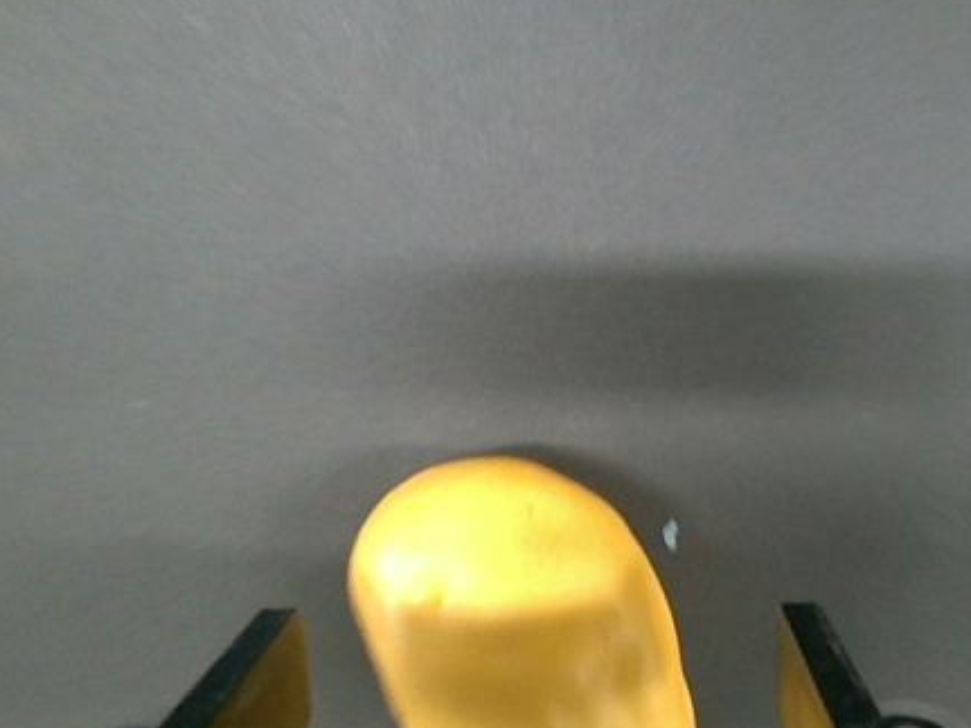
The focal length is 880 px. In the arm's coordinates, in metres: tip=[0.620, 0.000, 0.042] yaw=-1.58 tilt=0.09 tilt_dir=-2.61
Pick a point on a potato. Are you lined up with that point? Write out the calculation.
Potato: at (521, 654)
Spot straight below the gripper: (545, 657)
Error right in the image ≈ -0.004 m
Error up in the image ≈ 0.001 m
Image right, in the arm's axes = (cos(yaw), sin(yaw)) = (cos(-1.58), sin(-1.58)) = (-0.009, -1.000)
Image up, in the arm's axes = (-sin(yaw), cos(yaw)) = (1.000, -0.009)
Move = error right × image right + error up × image up = -0.004 × (-0.009, -1.000) + 0.001 × (1.000, -0.009) = (0.001, 0.004) m
Goal = tip + move = (0.620, 0.000) + (0.001, 0.004) = (0.621, 0.004) m
Distance to move = √(0.001² + 0.004²) = 0.004 m
Lined up (within 0.02 m)? 0.004 < 0.02, so yes
